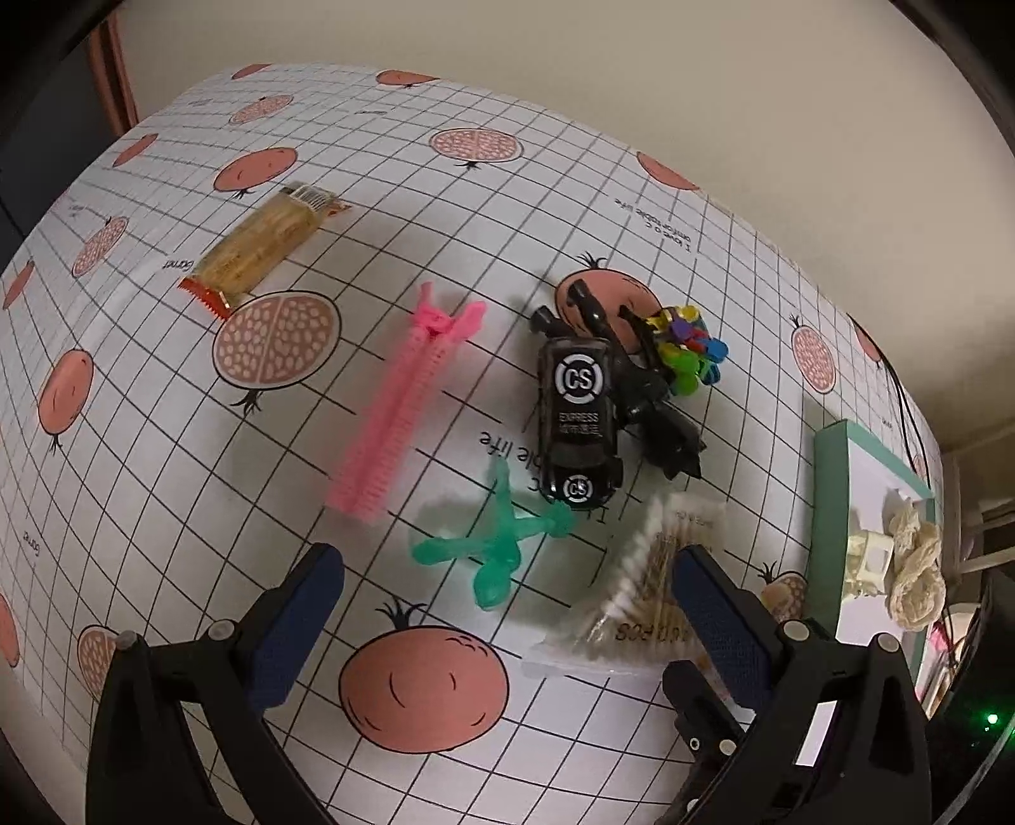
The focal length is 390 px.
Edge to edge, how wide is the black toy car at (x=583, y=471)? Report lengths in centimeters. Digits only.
3.0
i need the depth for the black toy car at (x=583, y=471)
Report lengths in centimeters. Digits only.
15.1
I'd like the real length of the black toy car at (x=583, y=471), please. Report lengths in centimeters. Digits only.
6.8
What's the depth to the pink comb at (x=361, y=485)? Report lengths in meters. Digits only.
0.132
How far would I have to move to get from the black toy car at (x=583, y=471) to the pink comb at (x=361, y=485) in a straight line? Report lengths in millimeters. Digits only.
84
